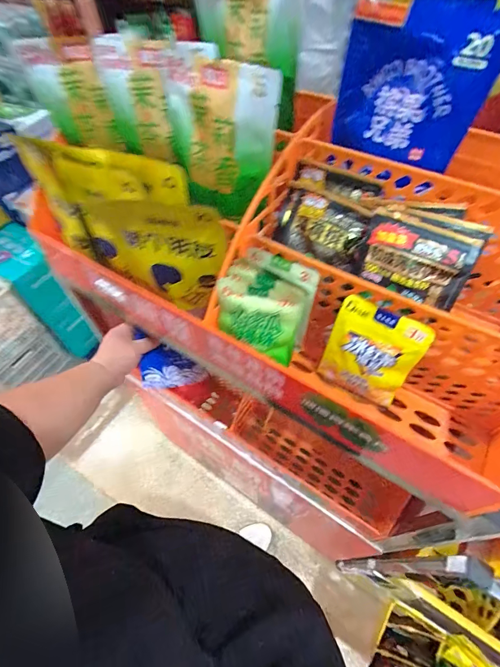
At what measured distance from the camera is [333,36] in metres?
0.46

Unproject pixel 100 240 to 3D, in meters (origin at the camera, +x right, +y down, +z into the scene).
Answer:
(-0.198, -0.122, 0.434)

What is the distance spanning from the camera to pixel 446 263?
321 millimetres

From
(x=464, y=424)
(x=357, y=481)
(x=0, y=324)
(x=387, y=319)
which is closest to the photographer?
(x=387, y=319)

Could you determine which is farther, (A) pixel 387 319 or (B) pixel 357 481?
(B) pixel 357 481

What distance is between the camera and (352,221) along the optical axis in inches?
14.27

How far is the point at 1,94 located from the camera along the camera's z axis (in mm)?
1429

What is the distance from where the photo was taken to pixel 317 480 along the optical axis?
27.53 inches

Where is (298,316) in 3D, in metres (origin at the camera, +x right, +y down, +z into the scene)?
(0.055, -0.019, 0.371)

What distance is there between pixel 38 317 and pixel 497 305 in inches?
58.00

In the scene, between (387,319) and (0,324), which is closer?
(387,319)

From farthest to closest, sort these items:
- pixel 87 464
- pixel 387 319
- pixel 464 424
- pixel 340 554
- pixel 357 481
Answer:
pixel 87 464 → pixel 340 554 → pixel 357 481 → pixel 464 424 → pixel 387 319

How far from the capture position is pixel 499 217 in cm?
31.3

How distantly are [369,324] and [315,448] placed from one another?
1.574ft

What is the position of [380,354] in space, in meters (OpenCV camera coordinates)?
(0.139, 0.022, 0.350)

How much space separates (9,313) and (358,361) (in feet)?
4.44

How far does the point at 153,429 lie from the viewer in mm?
1361

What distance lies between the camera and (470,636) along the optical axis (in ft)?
2.05

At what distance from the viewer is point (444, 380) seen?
0.37 meters

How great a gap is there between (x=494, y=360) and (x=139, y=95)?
1.580 ft

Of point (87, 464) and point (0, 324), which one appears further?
point (87, 464)

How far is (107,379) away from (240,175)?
0.36 metres

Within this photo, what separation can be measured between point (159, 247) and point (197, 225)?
0.06m
